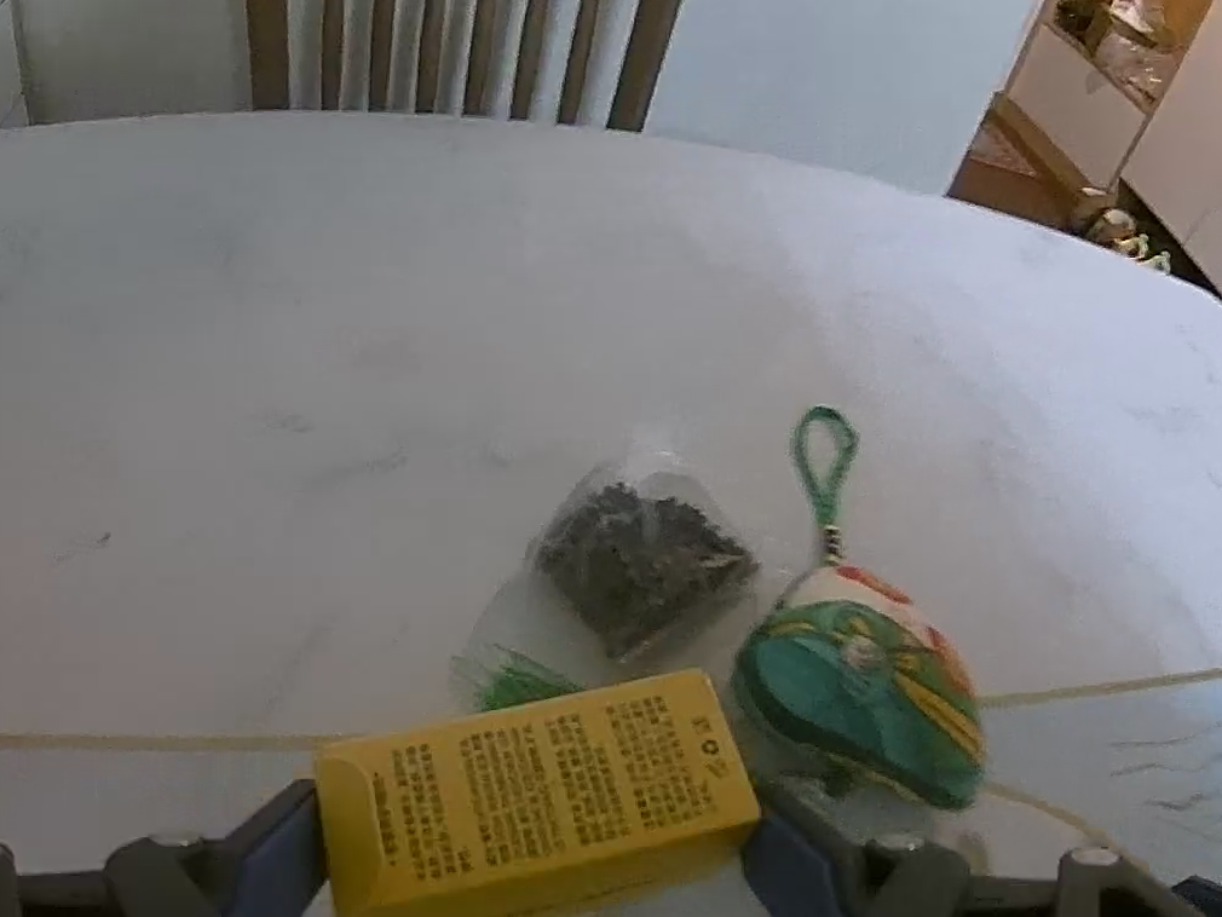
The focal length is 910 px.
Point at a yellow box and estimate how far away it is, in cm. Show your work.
Location: (537, 811)
Edges: (326, 859), (744, 766)
Span in the image = √((744 - 326)² + (859 - 766)²) = 428 px
Physical span ≈ 6.1 cm
Distance = focal length · physical span / span in the image = 910 · 6.1 / 428 = 13.0 cm
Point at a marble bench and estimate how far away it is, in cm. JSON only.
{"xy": [323, 345], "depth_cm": 28.0}
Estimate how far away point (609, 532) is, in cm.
23.4
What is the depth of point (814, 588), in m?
0.21
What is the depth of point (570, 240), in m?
0.33
